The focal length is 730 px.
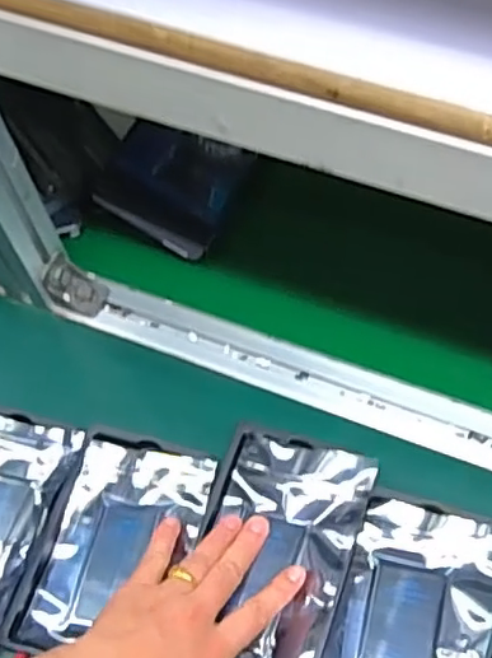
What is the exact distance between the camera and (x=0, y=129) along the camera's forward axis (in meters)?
0.49

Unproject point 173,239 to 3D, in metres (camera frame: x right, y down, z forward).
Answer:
(-0.054, -0.062, 0.596)

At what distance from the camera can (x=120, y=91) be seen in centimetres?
43.2

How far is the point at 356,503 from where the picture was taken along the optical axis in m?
0.46

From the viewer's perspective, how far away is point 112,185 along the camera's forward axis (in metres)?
0.60

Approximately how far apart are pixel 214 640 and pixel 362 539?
0.402 ft

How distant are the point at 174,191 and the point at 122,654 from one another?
360mm

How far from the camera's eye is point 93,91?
0.44 meters

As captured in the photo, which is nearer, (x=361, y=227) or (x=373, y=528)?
(x=373, y=528)

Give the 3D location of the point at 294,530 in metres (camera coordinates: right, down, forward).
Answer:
(0.032, 0.132, 0.463)

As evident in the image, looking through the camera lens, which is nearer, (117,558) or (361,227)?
(117,558)

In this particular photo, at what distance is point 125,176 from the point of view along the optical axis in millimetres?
603

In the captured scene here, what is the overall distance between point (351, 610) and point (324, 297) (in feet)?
1.06

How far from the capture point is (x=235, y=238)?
62.1cm

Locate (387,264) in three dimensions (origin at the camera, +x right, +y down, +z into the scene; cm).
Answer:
(13.0, -5.4, 68.9)

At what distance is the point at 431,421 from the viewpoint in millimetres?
513

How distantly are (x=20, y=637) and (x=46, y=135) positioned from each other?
0.37m

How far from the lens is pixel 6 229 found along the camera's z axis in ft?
1.71

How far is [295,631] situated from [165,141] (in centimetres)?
38.4

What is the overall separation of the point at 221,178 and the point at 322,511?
0.28 meters
